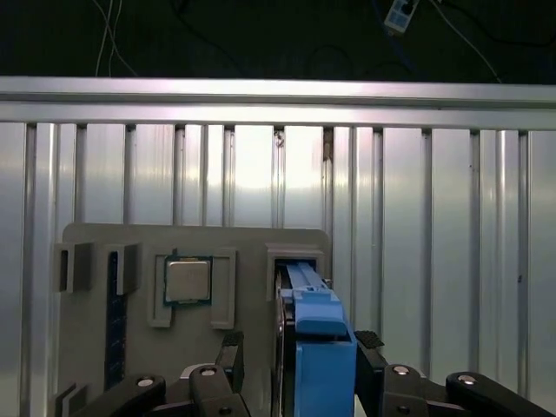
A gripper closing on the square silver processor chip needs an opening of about 32 mm.
